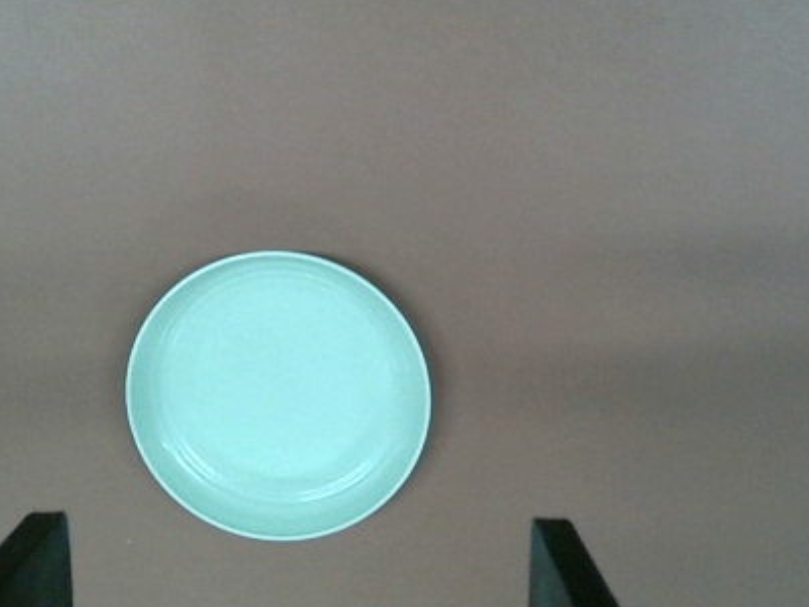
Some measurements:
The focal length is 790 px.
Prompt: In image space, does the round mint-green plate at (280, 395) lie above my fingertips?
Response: yes

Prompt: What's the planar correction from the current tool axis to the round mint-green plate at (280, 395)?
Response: left: 3.9 cm, then down: 8.0 cm

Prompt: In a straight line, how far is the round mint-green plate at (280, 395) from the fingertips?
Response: roughly 36.7 cm

